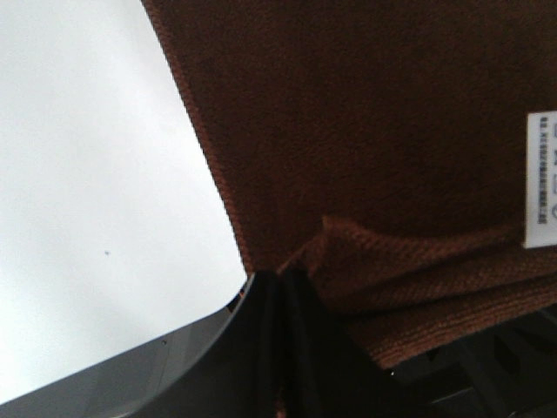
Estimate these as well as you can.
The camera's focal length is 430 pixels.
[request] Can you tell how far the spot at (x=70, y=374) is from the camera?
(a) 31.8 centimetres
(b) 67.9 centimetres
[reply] a
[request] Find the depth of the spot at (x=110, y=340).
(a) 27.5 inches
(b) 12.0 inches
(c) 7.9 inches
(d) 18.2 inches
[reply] b
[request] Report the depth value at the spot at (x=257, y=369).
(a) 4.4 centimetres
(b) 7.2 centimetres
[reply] b
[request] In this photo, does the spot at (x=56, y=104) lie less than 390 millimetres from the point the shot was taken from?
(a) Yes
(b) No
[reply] a
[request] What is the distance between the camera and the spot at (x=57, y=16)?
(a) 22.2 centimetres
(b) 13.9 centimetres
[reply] a
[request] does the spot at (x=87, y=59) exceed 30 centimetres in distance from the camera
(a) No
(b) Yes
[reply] a
